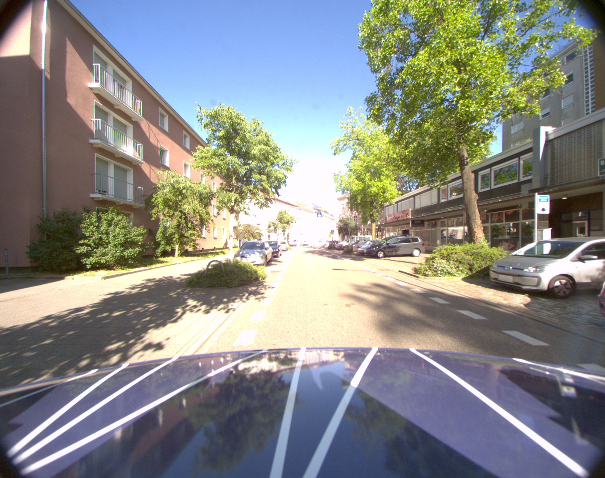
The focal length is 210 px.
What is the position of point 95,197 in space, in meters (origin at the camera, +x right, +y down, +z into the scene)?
(-10.54, -2.24, 10.74)

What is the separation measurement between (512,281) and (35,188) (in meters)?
17.1

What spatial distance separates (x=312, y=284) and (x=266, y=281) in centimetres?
208

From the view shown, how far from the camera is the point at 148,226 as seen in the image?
1490 cm

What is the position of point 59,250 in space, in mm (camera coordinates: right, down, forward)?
(-9330, 337, 8128)

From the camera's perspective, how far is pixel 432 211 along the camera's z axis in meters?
22.9

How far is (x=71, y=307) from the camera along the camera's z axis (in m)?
5.23

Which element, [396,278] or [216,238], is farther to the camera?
[216,238]

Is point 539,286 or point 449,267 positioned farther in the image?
point 449,267

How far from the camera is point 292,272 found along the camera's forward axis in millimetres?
10697

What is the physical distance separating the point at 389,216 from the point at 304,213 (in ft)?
149

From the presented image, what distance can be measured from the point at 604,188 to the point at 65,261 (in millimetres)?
21366

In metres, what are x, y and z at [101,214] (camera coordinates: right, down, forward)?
(-10.61, -1.39, 11.14)

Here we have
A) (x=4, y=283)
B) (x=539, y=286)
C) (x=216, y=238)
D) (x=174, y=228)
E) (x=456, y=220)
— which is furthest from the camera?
(x=216, y=238)

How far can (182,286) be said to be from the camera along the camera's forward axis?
7.61 m

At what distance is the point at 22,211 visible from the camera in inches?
327

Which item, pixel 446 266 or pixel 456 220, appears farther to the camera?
pixel 456 220

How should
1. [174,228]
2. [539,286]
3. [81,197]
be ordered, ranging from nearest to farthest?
1. [539,286]
2. [81,197]
3. [174,228]

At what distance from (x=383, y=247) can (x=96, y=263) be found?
16.8 metres

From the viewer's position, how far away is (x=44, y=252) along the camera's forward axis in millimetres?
8038

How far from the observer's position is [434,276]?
27.8 ft

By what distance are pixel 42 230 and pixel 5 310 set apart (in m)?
4.17

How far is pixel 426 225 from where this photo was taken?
23.7 m
